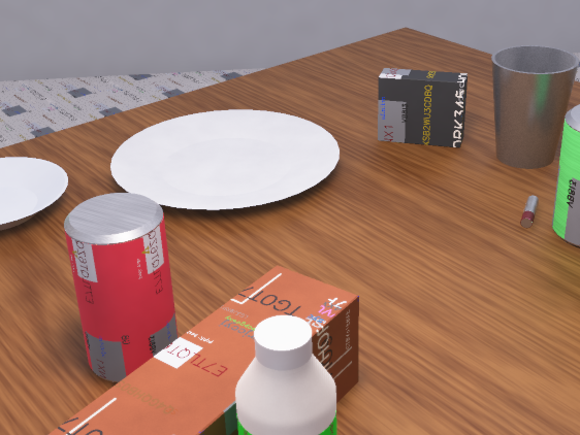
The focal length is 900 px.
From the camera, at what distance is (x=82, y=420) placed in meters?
0.492

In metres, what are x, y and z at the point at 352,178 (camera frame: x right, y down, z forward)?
(0.062, -0.038, 0.892)

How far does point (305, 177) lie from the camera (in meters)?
0.869

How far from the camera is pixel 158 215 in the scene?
0.593m

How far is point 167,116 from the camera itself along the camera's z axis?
104.6 cm

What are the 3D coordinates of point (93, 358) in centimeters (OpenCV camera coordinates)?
(-13.8, 9.9, 62.6)

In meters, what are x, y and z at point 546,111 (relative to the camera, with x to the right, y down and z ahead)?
(0.245, -0.101, 0.859)

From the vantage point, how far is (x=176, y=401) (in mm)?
502

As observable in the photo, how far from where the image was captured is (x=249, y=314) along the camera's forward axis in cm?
57.2

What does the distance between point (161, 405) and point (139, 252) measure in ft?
0.385

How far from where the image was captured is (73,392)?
0.624 metres

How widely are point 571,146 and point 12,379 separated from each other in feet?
1.542

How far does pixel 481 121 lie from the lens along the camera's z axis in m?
1.003

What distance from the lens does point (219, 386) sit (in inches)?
20.19

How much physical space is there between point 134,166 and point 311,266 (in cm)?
25.0
